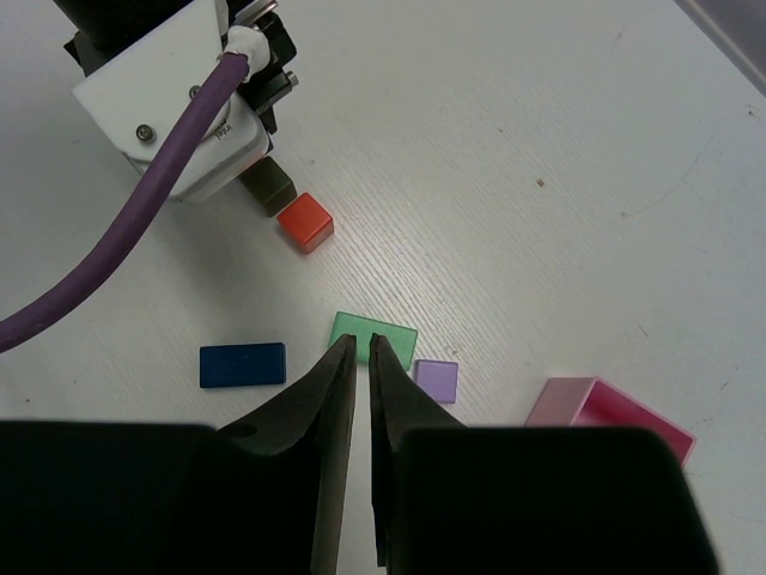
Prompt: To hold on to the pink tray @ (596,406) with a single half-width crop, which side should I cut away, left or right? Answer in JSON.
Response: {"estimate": "left"}

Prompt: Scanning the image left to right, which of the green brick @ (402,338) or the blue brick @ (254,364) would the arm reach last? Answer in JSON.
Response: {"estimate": "the green brick"}

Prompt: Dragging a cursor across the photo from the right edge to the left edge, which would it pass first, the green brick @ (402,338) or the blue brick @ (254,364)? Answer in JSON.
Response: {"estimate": "the green brick"}

